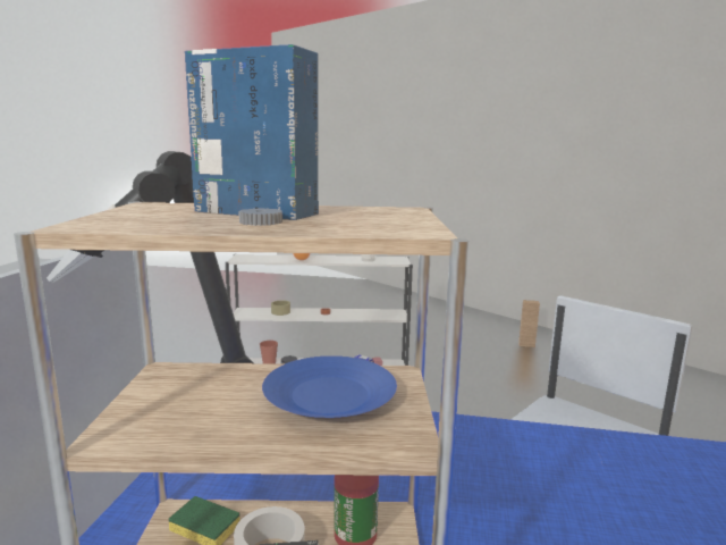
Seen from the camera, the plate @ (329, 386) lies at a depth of 754 millimetres.
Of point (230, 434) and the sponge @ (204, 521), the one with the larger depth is the sponge @ (204, 521).
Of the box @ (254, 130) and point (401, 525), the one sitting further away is point (401, 525).
